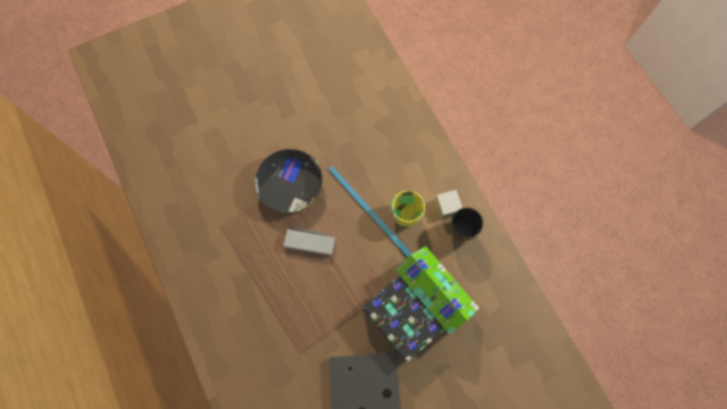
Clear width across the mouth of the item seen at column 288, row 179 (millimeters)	141
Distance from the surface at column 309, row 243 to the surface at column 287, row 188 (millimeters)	138
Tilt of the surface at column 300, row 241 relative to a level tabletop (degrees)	1
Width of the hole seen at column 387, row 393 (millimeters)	19
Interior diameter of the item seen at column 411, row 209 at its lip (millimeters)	64
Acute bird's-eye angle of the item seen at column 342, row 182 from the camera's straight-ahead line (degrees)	42
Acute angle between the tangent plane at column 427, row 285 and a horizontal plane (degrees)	38
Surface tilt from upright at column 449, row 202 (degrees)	90
